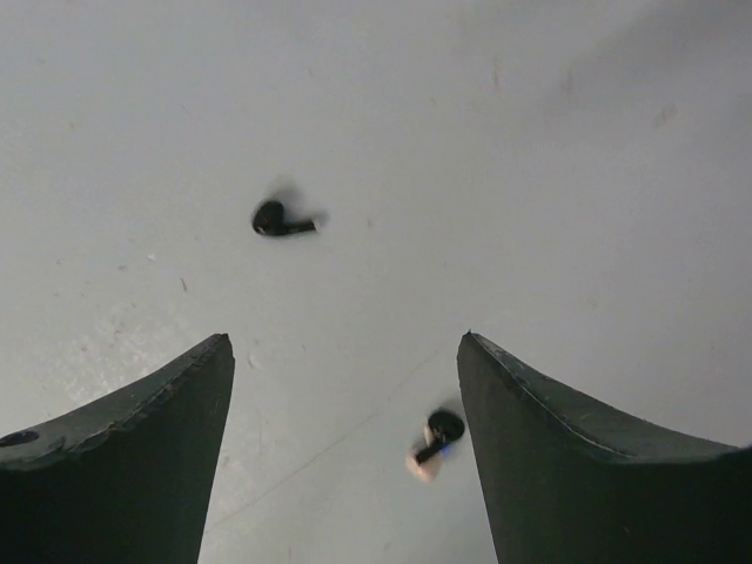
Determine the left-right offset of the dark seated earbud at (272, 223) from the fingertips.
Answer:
Left by 3.5 centimetres.
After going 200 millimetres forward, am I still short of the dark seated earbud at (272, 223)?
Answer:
No.
